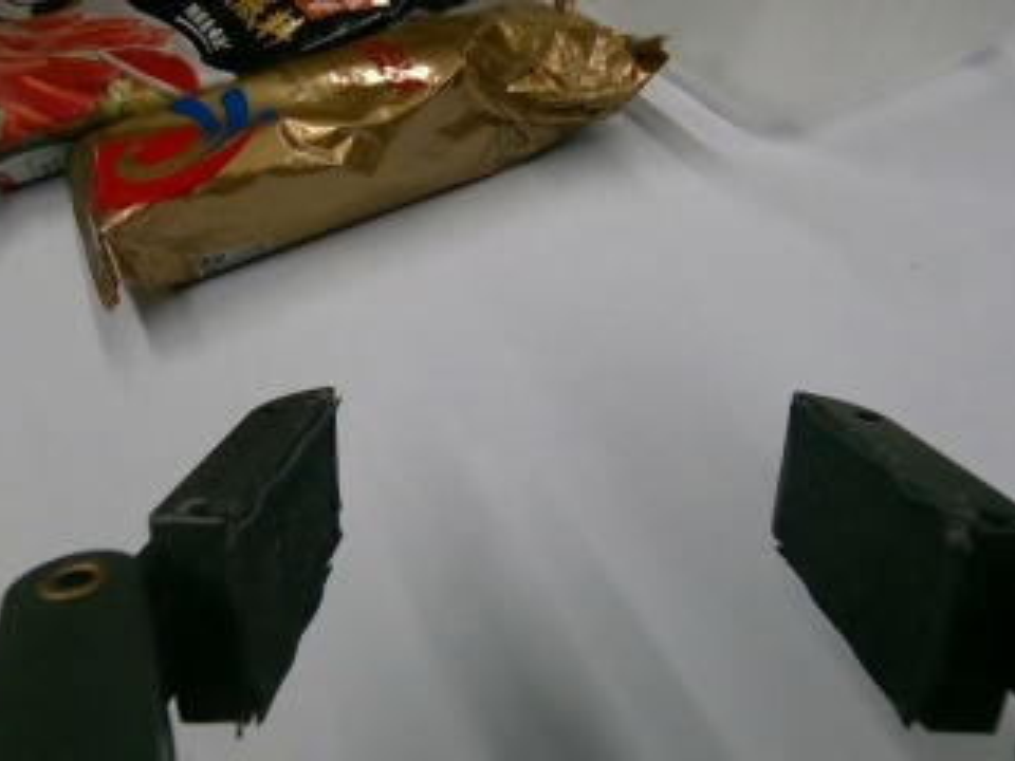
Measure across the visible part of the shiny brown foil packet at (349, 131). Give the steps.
Actual size ≈ 16.5 cm
Opposite edges: (85, 227), (619, 35)
Size in pixels = sqrt((619 - 85)^2 + (227 - 35)^2) = 567 px
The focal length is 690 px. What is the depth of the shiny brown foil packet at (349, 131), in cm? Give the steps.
Depth = focal length * actual size / size in pixels = 690 * 16.5 / 567 = 20.1 cm
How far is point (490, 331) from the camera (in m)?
0.189
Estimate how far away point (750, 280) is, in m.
0.194
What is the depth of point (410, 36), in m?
0.210
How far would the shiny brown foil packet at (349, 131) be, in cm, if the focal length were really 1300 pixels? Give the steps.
Depth = focal length * actual size / size in pixels = 1300 * 16.5 / 567 = 37.8 cm
